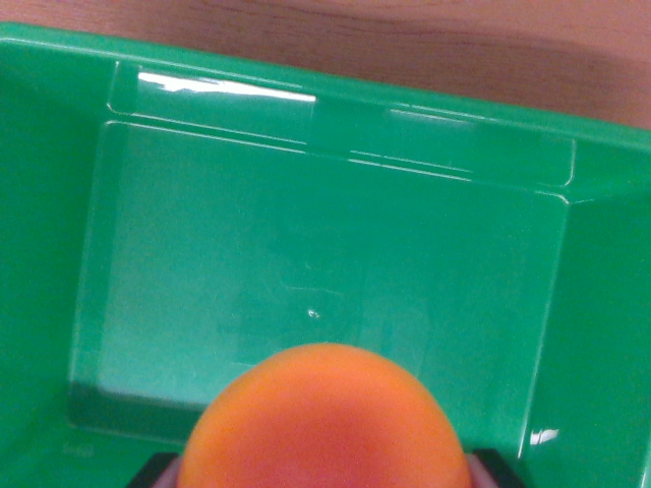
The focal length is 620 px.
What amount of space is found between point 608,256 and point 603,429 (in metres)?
0.109

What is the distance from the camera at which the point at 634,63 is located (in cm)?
45.0

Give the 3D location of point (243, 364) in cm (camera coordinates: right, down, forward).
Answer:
(-6.4, 8.4, 46.4)

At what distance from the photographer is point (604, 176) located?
15.39 inches

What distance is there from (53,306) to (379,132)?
0.821ft

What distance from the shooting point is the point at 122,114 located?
441 millimetres

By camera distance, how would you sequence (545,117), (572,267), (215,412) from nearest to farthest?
1. (215,412)
2. (545,117)
3. (572,267)

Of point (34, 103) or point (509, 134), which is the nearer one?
point (509, 134)

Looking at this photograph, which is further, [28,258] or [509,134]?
[28,258]

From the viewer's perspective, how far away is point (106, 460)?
0.457 metres

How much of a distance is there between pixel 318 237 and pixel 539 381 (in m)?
0.196

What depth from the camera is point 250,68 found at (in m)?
0.320

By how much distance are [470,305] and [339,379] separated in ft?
1.163

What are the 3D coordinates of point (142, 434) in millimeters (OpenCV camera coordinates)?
(-140, 137, 468)

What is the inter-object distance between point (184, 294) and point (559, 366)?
27.5 cm

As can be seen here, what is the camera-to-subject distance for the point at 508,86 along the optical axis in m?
0.450

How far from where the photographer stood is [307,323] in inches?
18.17

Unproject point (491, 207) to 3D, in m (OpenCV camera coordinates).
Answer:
(0.118, -0.032, 0.454)

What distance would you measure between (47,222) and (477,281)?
0.300 m

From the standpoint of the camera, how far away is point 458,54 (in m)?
0.448

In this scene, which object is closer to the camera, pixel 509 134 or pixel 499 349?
pixel 509 134

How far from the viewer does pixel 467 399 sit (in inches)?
18.41

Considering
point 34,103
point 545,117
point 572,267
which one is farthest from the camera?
point 572,267
